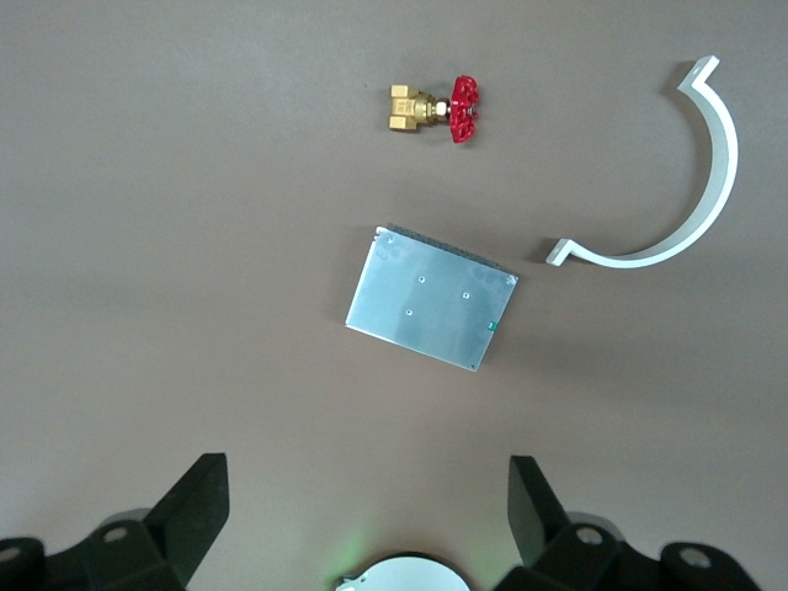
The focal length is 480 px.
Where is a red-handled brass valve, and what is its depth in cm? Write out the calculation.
Pixel: (414, 107)
Endpoints: (391, 106), (475, 109)
Span in pixels = √((475 − 391)² + (109 − 106)²) = 84 px
Physical span ≈ 6.9 cm
Depth = focal length × physical span / span in pixels = 480 × 6.9 / 84 = 39.4 cm
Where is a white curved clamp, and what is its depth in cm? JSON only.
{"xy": [693, 85], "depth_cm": 36.9}
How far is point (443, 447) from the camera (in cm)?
51.2
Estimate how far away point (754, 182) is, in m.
0.410
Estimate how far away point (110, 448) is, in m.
0.549
